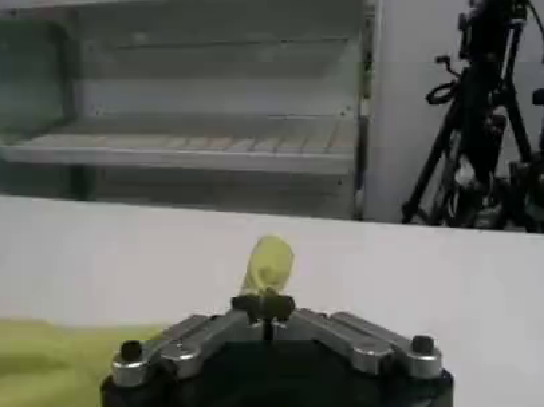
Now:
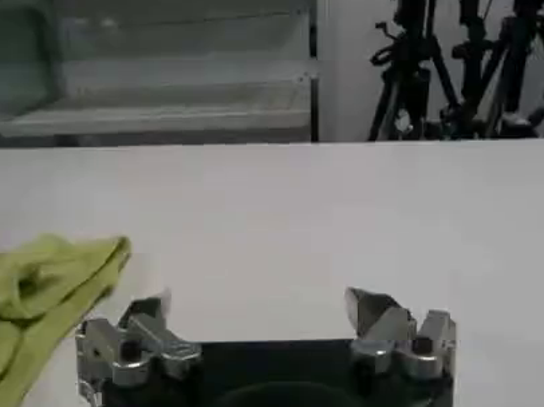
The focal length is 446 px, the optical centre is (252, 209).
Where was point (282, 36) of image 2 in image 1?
[324, 66]
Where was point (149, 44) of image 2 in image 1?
[176, 67]
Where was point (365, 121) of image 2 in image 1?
[413, 170]
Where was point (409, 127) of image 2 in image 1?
[474, 184]
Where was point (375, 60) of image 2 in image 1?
[432, 99]
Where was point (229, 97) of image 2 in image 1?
[261, 131]
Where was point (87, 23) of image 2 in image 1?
[113, 40]
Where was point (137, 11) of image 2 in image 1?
[166, 30]
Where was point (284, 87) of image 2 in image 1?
[324, 123]
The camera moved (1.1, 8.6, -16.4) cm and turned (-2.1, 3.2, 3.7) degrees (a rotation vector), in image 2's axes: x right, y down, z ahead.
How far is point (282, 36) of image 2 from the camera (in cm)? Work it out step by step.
Match in image 1: (324, 66)
Lens distortion: small
Without the rotation = (324, 66) rotated by (2.1, -3.2, -3.7) degrees = (289, 45)
Parallax in y = 45 - 36 = 9 px, too small to triangulate
Estimated depth ≈ 136.8 cm
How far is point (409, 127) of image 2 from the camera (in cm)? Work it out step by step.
Match in image 1: (474, 184)
Lens distortion: small
Without the rotation = (474, 184) rotated by (2.1, -3.2, -3.7) degrees = (442, 155)
Parallax in x = 442 - 409 = 33 px
Pixels from centre = 442 - 252 = 190 px
Depth = (focal length · move right - pixels from centre · move ahead) / parallax = (446 · 1.1 - 190 · (-16.4)) / 33 = (490.6 - (-3116)) / 33 = 3606.6 / 33 = 109.3 cm
